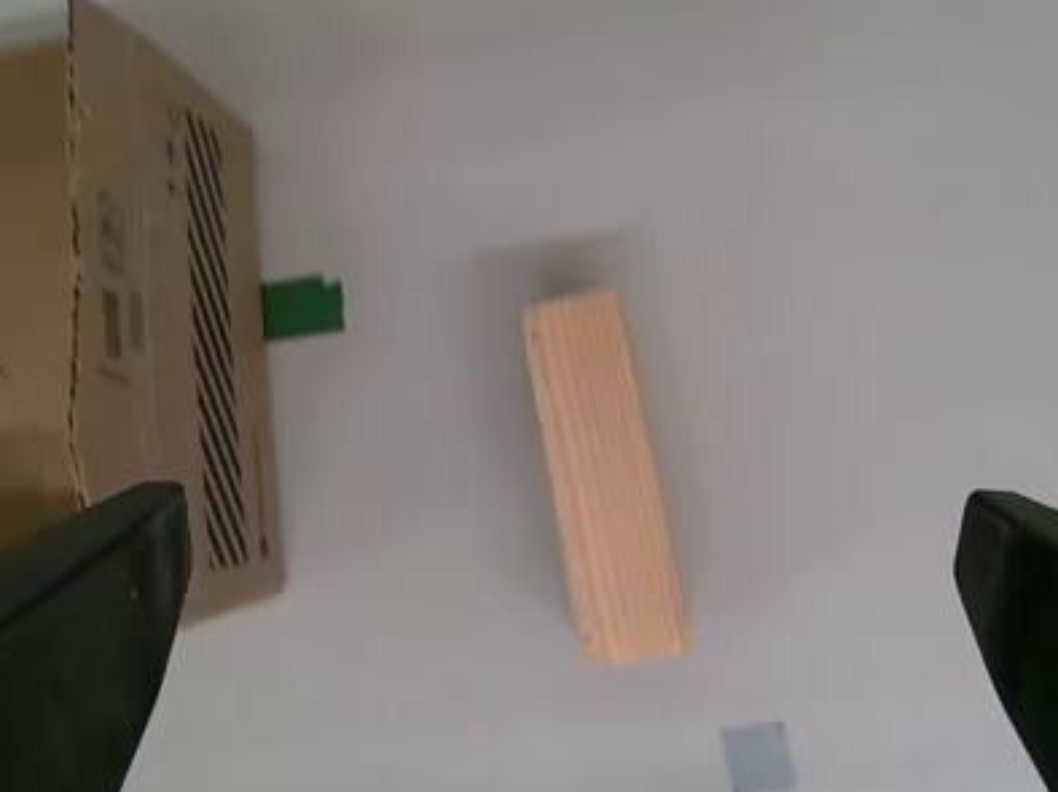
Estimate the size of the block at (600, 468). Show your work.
Physical size ≈ 12.4 cm
Opposite edges: (568, 299), (638, 660)
Size in pixels = √((638 − 568)² + (660 − 299)²) = 368 px
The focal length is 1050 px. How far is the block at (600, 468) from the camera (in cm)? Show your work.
Depth = focal length × physical size ÷ size in pixels = 1050 × 12.4 ÷ 368 = 35.4 cm
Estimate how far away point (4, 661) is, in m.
0.073
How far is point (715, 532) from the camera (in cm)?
41.0
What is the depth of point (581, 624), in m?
0.351
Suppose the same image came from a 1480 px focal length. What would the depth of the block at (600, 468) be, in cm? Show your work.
Depth = focal length × physical size ÷ size in pixels = 1480 × 12.4 ÷ 368 = 49.9 cm
